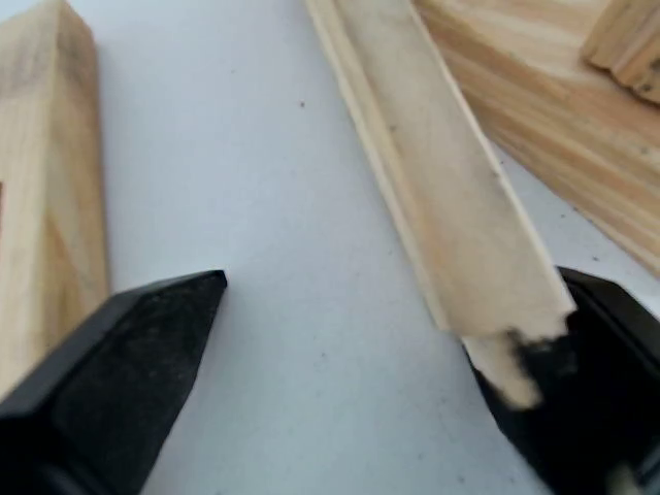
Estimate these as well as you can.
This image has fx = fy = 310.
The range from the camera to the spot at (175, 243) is 106 millimetres.
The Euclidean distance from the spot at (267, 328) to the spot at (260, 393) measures 18 millimetres.
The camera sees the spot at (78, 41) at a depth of 133 millimetres.
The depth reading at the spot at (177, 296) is 73 millimetres.
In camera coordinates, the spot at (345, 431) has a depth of 80 millimetres.
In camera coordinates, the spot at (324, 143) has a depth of 115 millimetres.
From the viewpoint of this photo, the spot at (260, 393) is 86 millimetres away.
